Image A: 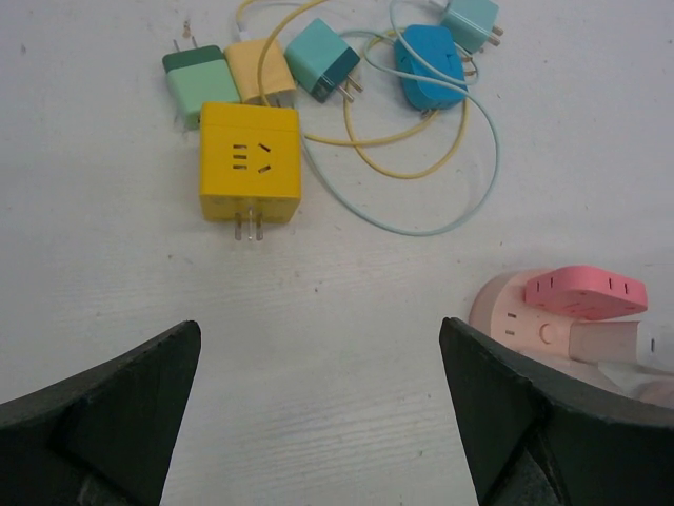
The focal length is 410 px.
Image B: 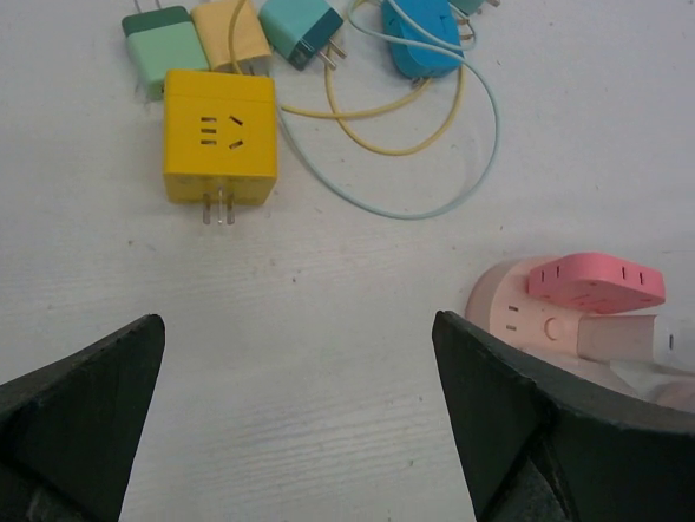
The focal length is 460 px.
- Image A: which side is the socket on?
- right
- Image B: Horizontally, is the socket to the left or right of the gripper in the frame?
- right
